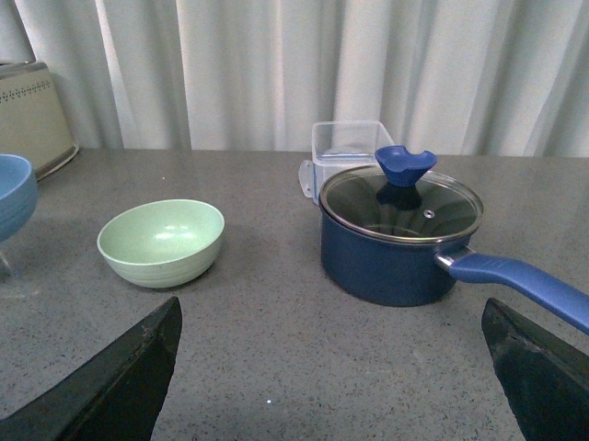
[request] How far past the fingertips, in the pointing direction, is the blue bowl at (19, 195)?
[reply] 24.1 cm
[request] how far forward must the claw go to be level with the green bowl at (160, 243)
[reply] 30.1 cm
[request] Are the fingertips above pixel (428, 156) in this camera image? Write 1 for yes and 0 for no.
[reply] 0
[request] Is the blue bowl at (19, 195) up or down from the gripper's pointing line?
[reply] down
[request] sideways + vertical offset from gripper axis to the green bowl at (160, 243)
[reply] 17.4 cm to the left; 17.5 cm down
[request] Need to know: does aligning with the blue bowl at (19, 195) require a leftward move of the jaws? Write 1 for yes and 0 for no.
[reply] 1
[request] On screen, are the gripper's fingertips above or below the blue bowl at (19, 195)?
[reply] below
